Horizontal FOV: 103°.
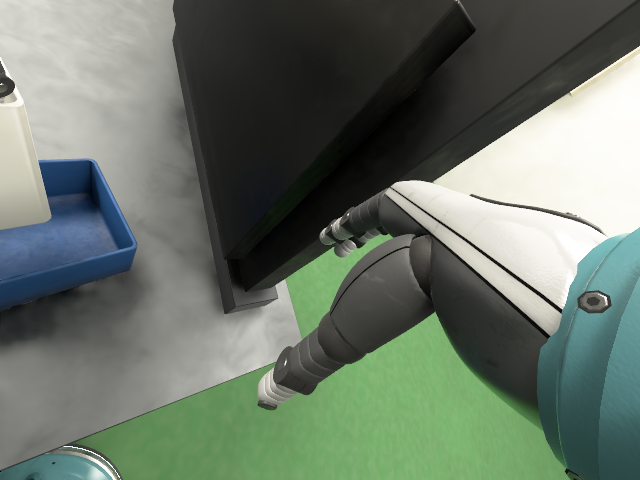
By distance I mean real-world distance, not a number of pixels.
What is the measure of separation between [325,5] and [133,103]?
0.484 meters

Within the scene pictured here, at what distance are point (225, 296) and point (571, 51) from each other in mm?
454

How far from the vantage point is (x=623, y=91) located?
2719mm

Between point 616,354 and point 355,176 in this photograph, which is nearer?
point 616,354

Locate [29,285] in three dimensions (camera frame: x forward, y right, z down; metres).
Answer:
(0.271, -0.306, 0.048)

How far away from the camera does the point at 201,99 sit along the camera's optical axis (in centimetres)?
42.2

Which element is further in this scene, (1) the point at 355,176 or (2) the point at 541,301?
(1) the point at 355,176

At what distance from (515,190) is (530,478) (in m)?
3.073

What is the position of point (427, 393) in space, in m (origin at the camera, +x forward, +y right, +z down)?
(1.911, 0.799, 1.141)

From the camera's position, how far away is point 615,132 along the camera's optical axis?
2766 mm

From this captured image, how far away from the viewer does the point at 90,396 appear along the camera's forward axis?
0.986 feet

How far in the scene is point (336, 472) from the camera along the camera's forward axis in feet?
4.159

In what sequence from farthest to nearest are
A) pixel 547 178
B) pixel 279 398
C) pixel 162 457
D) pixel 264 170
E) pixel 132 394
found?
pixel 547 178, pixel 162 457, pixel 132 394, pixel 264 170, pixel 279 398

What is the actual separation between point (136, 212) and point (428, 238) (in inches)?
18.76

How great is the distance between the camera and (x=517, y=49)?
0.494 feet

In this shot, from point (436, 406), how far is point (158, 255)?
2.229 meters

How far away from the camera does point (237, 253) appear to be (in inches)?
14.18

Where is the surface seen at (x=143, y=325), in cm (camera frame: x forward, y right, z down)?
(36.0, -24.7, 12.0)

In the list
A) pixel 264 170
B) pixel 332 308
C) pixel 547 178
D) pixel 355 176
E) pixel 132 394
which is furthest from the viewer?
pixel 547 178

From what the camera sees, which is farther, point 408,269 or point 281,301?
point 281,301

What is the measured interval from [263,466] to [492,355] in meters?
1.431

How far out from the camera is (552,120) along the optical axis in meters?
3.135

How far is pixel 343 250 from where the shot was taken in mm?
212
